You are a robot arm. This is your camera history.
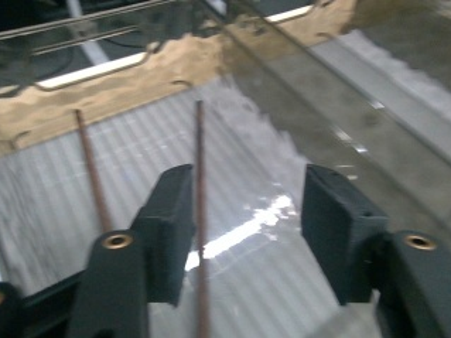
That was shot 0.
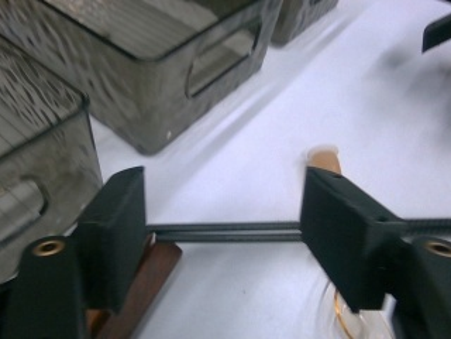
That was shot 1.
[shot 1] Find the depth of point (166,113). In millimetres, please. Maybe 187 mm.
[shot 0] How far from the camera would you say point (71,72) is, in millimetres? Close to 216 mm.
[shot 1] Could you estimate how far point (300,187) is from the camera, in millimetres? Around 217 mm.
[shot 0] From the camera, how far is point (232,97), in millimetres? 227 mm.
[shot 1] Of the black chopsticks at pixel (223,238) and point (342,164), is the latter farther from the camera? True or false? True
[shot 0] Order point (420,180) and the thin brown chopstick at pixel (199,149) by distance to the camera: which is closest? Going with point (420,180).
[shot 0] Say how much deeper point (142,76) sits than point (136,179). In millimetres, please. Estimated 33 mm.
